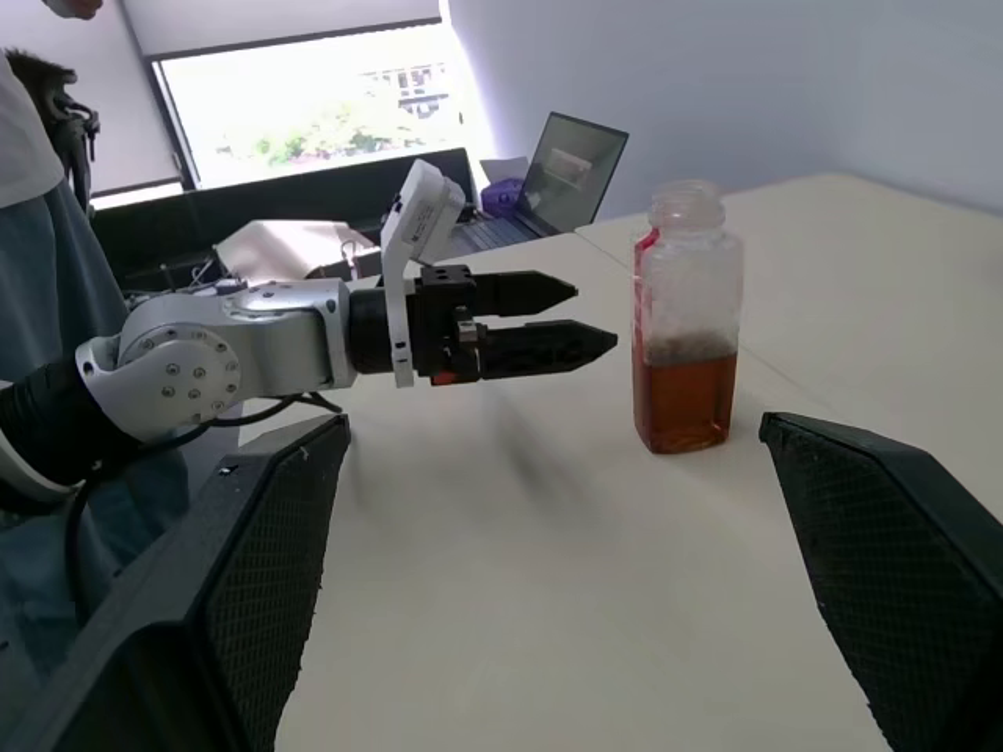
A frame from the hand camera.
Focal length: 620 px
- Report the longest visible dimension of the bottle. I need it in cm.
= 15.7
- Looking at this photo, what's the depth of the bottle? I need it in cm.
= 33.3
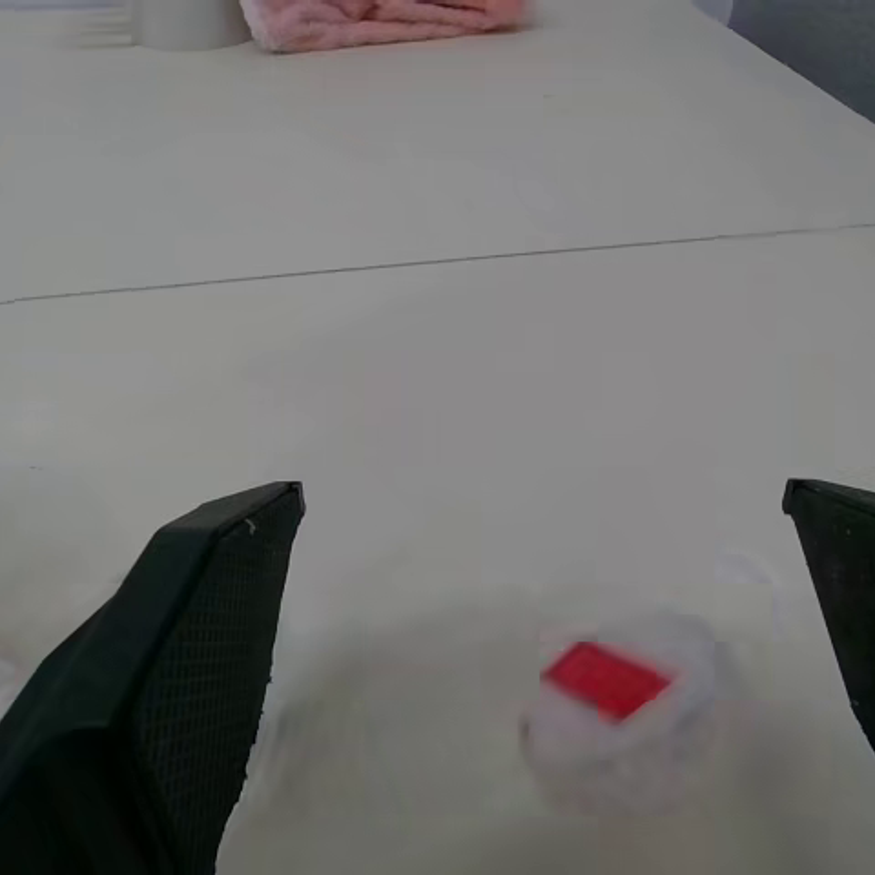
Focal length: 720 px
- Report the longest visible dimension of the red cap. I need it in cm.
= 1.7
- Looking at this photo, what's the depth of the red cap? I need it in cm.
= 13.0
